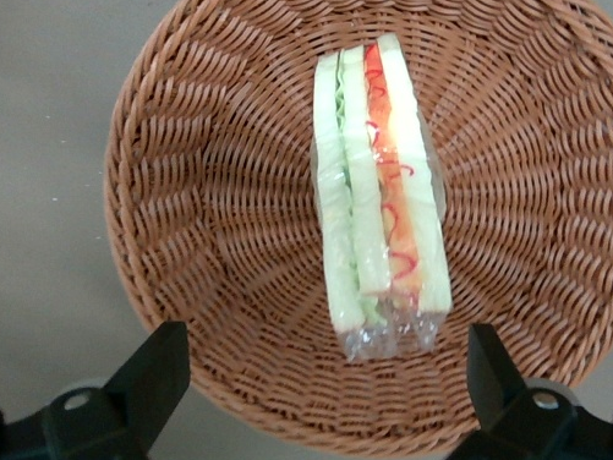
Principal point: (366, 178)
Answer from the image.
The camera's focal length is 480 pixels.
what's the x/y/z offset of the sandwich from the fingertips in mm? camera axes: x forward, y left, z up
[34, -16, 45]
